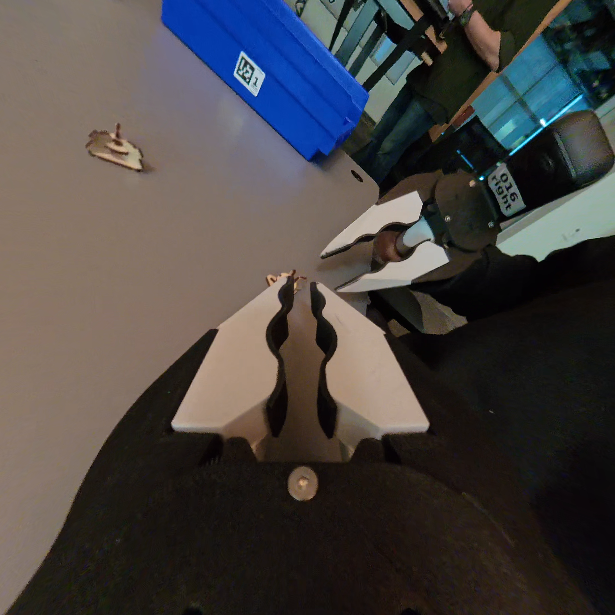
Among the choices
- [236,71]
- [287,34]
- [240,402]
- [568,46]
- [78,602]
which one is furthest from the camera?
[568,46]

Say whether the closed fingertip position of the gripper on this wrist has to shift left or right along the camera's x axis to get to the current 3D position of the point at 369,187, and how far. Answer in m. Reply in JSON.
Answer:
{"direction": "right", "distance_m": 0.132}

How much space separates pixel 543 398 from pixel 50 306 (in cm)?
29.3

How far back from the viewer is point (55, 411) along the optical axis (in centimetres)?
10.4

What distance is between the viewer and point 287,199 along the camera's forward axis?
30.7 centimetres

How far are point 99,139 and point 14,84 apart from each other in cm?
6.3

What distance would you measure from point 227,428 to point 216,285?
0.441ft

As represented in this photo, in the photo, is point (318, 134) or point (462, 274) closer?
point (462, 274)

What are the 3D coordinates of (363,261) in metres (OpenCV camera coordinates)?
(0.075, -0.061, 0.343)

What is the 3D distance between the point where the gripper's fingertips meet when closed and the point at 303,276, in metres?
0.10

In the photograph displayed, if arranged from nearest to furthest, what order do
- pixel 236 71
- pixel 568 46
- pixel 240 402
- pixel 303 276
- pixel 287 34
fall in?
pixel 240 402 → pixel 303 276 → pixel 287 34 → pixel 236 71 → pixel 568 46

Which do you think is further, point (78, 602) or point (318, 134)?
point (318, 134)

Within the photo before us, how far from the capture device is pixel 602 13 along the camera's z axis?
312.7 centimetres

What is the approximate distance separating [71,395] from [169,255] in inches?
3.79

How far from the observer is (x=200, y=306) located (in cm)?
16.6

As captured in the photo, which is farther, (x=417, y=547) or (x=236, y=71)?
(x=236, y=71)

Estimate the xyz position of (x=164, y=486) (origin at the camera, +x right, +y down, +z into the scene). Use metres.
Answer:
(-0.029, 0.037, 0.053)

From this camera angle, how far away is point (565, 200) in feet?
7.40

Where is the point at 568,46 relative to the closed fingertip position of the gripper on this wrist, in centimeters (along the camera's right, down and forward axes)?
(380.8, -380.3, 361.8)

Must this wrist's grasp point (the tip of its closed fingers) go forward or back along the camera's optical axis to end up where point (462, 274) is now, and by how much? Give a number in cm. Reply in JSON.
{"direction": "forward", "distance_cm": 16.8}

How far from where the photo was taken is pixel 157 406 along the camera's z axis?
2.70 inches

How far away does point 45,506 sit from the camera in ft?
0.30

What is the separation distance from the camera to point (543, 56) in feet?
12.83

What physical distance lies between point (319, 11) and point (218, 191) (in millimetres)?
6409

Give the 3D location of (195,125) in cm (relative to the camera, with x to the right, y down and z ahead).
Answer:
(-11.8, -19.3, 27.3)

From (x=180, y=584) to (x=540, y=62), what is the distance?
21.401 ft

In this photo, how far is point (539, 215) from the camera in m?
2.39
